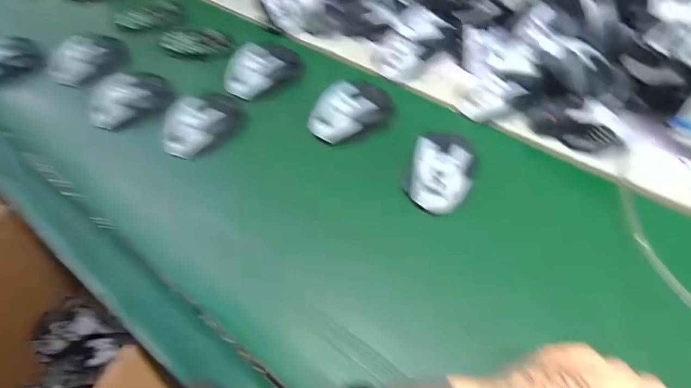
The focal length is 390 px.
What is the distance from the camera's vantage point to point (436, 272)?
0.695 meters

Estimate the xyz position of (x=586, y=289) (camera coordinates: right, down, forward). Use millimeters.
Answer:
(399, 159, 642)

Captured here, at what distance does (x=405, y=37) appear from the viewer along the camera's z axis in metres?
0.560

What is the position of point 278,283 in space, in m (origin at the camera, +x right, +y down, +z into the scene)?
(-0.096, 0.128, 0.551)

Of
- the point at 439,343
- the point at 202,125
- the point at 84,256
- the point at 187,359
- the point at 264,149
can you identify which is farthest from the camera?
the point at 439,343

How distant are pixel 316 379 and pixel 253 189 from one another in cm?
28.8

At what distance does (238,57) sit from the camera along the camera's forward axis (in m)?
0.578

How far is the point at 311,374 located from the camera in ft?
1.825

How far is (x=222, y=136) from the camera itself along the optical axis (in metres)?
0.529

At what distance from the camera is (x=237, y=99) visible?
55.2 centimetres

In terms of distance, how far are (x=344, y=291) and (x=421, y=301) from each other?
14.8 centimetres

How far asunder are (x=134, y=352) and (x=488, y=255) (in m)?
0.581

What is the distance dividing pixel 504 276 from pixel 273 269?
0.412 meters

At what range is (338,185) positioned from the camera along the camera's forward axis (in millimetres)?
647

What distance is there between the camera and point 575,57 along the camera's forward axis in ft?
1.529

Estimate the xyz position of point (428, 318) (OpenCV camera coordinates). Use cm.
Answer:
(14.3, 21.6, 66.9)

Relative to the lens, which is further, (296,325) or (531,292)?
(531,292)

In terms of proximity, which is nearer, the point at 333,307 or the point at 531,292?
the point at 333,307

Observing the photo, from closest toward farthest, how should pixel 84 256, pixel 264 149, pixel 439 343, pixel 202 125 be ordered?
pixel 84 256 → pixel 202 125 → pixel 264 149 → pixel 439 343

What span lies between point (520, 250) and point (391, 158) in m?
0.281

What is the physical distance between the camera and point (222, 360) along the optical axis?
0.350 meters

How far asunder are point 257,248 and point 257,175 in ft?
0.348
